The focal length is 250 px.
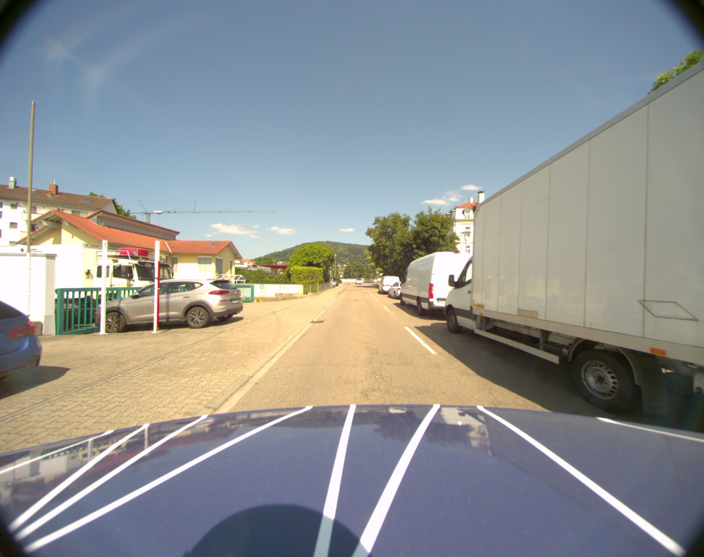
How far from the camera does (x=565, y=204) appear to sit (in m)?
3.22

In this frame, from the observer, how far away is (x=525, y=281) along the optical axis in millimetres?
3921

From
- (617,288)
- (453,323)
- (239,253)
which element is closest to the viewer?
(617,288)

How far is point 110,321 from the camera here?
7.82 metres

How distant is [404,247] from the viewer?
27316mm

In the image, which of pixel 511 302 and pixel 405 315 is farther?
pixel 405 315

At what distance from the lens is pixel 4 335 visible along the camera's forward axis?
10.4 feet

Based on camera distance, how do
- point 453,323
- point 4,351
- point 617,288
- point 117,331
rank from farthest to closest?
point 117,331 > point 453,323 > point 4,351 > point 617,288

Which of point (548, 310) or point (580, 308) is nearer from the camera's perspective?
point (580, 308)

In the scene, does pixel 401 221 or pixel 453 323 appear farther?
pixel 401 221

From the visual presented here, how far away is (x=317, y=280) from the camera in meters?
25.5

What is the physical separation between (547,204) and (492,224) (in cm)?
140

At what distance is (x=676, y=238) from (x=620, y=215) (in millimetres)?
547

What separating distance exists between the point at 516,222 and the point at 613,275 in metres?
1.83

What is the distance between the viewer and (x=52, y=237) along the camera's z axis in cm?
2667

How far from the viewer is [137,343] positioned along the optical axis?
6537mm

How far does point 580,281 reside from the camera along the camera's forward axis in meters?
2.98

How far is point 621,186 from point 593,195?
0.30 m

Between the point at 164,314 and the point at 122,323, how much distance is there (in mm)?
1489

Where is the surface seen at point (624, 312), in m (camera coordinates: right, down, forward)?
(2.73, 0.31, 2.48)

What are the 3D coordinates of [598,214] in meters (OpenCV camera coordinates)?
(2.75, -0.75, 2.78)

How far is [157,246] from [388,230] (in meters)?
33.9

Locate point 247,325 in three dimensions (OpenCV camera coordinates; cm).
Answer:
(-380, 159, 883)
